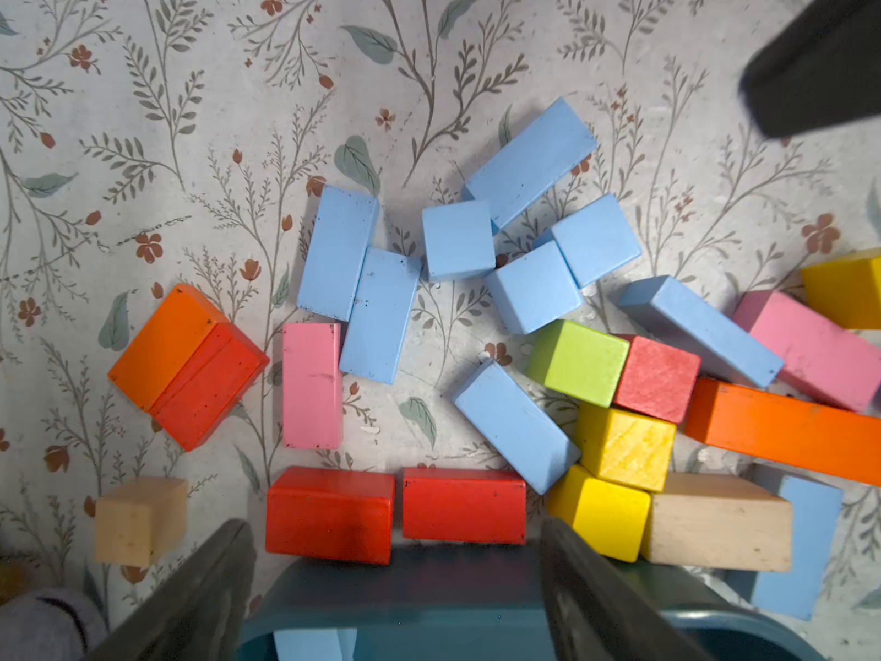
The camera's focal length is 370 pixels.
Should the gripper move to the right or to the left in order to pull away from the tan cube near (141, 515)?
right
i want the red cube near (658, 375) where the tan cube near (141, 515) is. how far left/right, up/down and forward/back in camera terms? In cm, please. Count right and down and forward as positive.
-23.3, 6.2, 1.0
